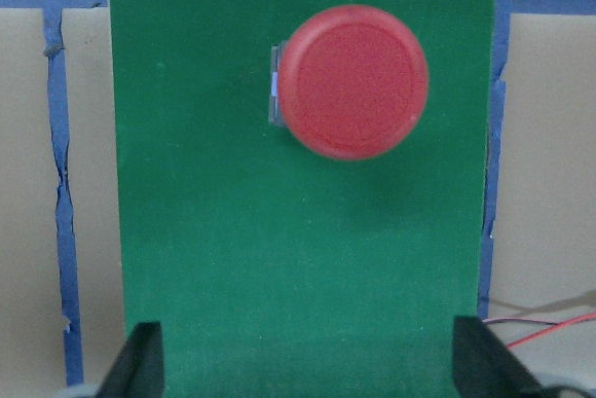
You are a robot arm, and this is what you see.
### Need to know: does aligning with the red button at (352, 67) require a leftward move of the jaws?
No

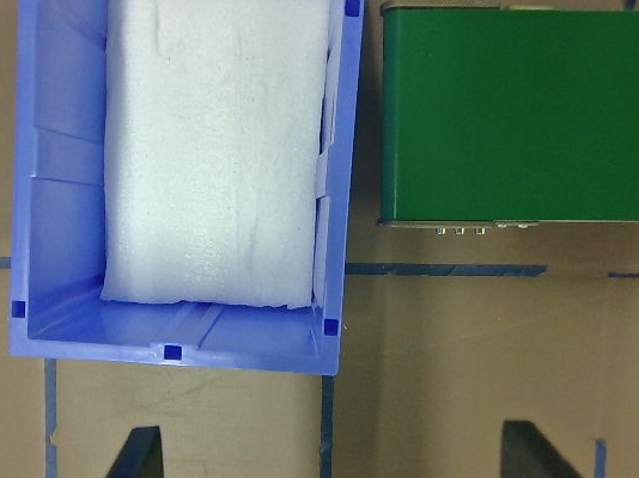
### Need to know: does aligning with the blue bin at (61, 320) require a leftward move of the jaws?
Yes

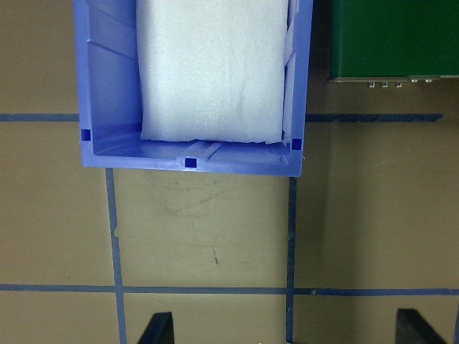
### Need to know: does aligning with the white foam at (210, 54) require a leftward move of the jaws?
Yes

